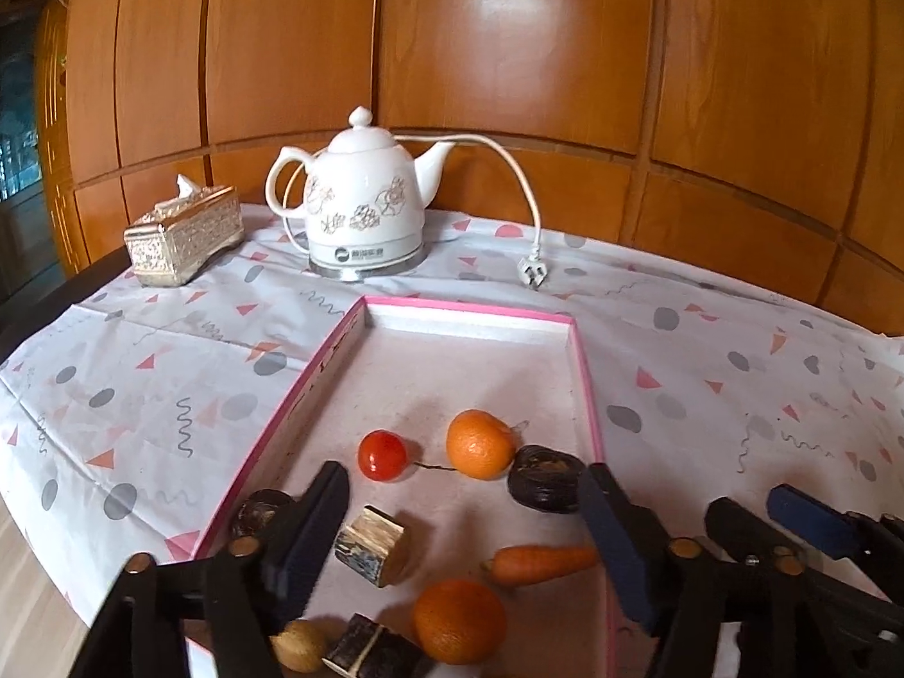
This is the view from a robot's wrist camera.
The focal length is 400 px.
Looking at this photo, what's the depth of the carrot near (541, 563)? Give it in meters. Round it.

~0.16 meters

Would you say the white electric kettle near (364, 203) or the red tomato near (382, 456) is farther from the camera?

the white electric kettle

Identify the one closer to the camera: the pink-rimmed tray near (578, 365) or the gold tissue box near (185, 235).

the pink-rimmed tray

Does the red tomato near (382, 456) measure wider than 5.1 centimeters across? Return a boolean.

false

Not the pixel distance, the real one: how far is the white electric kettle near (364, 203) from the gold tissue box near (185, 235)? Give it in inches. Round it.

~11 inches

